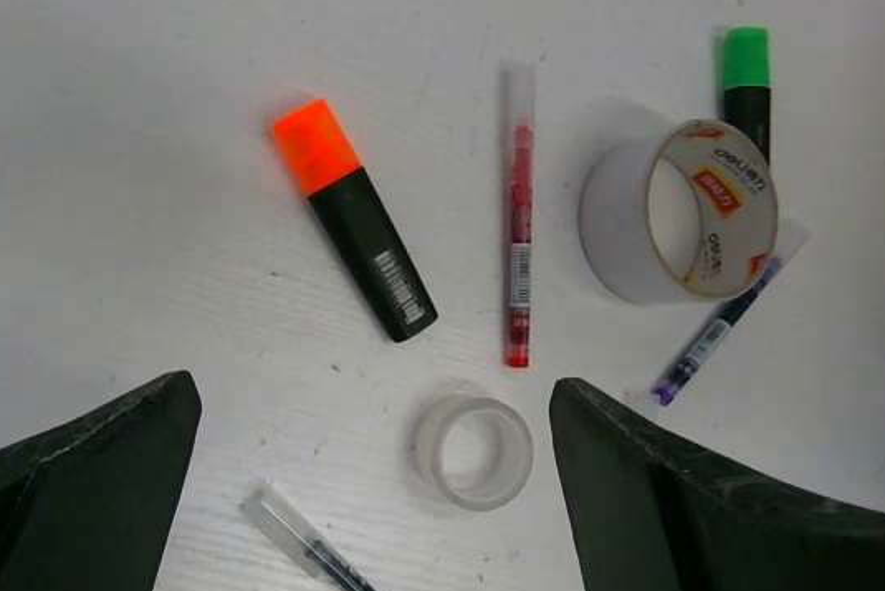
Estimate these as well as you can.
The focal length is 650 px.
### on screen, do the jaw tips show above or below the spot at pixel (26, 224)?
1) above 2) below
2

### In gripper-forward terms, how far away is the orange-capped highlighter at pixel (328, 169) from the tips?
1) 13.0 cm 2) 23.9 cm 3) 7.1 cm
1

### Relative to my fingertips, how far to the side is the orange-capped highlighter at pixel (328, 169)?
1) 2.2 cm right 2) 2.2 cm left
2

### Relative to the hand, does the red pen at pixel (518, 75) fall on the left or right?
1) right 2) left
1

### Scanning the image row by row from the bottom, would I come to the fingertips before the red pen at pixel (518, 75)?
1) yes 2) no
1

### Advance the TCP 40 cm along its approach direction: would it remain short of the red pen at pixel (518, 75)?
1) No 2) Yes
1

